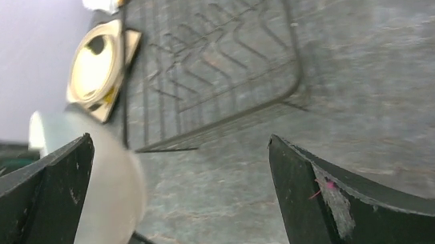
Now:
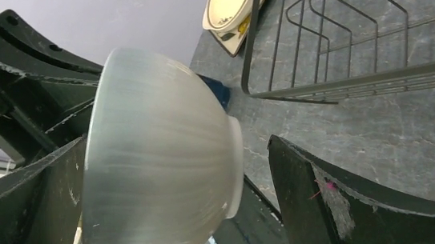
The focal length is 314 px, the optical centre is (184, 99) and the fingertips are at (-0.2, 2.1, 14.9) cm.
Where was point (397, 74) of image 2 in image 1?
[234, 117]
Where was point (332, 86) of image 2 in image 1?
[194, 133]
